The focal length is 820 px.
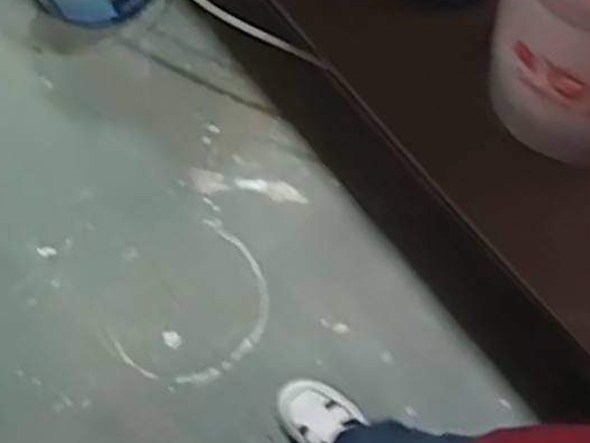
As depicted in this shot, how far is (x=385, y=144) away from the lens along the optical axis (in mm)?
1193

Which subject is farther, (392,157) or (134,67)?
(134,67)

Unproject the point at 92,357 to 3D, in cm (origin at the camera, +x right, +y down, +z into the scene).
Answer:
(-32.2, 21.4, 131.7)

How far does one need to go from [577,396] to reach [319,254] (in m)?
0.438

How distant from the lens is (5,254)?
1.363m

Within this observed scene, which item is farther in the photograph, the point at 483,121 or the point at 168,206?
the point at 168,206

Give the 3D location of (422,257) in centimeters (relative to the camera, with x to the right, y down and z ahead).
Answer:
(19.6, 5.3, 128.8)

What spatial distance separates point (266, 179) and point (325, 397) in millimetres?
378

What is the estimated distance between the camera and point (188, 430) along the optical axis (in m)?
1.276

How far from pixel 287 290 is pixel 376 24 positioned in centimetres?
44.5

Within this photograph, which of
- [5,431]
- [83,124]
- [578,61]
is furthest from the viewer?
[83,124]

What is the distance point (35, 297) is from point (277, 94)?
524 millimetres

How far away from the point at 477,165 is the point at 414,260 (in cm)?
20.0

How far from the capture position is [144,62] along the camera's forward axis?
4.849ft

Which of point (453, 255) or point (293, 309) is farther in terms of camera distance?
point (293, 309)

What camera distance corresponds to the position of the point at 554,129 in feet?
3.542

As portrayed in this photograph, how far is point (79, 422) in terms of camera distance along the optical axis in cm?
129.4

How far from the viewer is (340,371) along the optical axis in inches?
50.68

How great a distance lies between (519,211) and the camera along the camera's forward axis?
112.4 cm

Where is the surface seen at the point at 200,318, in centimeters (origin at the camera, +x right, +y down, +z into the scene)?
(-15.1, 15.2, 132.3)

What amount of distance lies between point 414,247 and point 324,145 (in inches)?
8.70

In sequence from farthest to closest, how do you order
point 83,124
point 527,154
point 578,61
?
point 83,124 > point 527,154 > point 578,61

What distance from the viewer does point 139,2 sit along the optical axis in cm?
148.2
